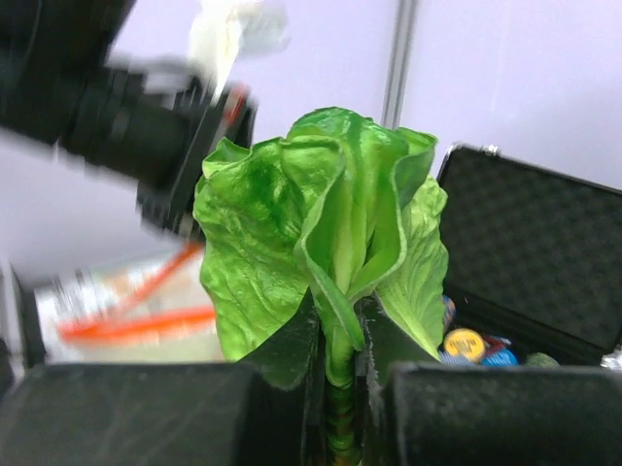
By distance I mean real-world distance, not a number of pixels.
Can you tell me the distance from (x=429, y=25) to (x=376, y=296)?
31.52 inches

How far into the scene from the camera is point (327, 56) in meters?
0.77

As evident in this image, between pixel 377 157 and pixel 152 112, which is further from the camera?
pixel 152 112

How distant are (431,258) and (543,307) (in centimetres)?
49.4

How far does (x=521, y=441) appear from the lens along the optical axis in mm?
29

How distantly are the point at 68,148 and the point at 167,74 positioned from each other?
0.232ft

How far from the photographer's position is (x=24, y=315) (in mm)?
588

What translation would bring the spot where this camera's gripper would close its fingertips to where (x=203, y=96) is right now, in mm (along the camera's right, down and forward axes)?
(-74, -101, 107)

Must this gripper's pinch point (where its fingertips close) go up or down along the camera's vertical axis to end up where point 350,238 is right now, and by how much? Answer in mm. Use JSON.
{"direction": "up", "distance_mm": 19}

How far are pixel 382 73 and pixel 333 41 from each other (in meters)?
0.14

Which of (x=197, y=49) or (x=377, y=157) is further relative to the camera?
(x=197, y=49)

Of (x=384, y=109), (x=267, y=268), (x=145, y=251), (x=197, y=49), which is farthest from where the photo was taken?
(x=384, y=109)

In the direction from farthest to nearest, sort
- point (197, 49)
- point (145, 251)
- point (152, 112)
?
point (145, 251) → point (197, 49) → point (152, 112)

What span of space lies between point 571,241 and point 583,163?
0.501ft

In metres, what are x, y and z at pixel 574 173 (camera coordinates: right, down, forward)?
(0.407, -0.092, 0.616)

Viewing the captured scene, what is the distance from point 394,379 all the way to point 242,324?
12.4 centimetres

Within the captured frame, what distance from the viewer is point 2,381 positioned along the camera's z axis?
16.77 inches

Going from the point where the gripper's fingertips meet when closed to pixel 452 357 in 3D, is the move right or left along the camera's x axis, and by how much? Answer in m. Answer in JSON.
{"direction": "right", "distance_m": 0.166}

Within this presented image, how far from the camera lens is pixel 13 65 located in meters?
0.20

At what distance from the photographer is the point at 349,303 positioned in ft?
0.37

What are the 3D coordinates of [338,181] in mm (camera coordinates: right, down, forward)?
(7, -13, 108)

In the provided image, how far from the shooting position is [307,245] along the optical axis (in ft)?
0.34

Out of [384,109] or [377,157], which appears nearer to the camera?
[377,157]

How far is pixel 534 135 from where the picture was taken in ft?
2.15

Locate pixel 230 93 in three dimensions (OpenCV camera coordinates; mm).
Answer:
(-47, -82, 253)

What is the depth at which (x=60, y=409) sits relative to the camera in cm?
3.3

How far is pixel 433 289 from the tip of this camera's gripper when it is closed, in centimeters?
3.3
